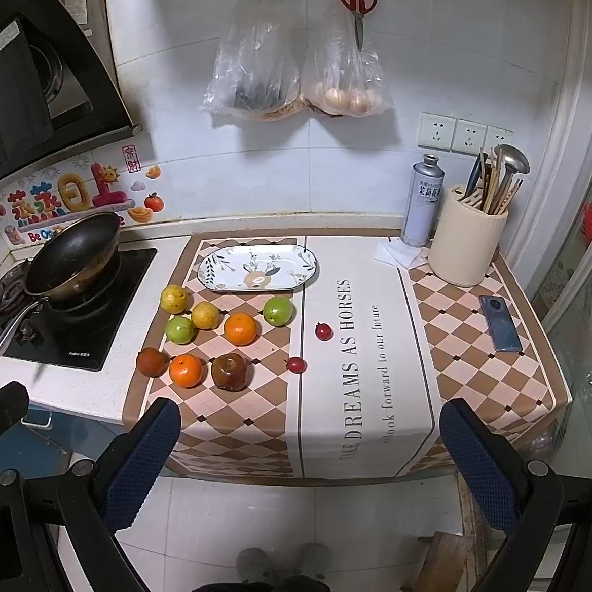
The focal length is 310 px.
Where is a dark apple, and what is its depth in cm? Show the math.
Pixel: (228, 370)
Endpoints: (229, 353), (229, 391)
Size in pixels = 391 - 353 = 38 px
True size ~ 6.4 cm
Distance from the camera = focal length * true size / size in pixels = 310 * 6.4 / 38 = 52.2 cm
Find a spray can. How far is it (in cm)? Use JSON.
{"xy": [428, 178], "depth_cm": 64.2}
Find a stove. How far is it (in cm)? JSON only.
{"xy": [71, 333], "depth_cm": 60.8}
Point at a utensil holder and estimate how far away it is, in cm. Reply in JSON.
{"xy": [468, 235], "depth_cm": 59.4}
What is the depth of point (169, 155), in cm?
67.3
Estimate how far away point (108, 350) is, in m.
0.58
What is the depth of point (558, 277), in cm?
67.0
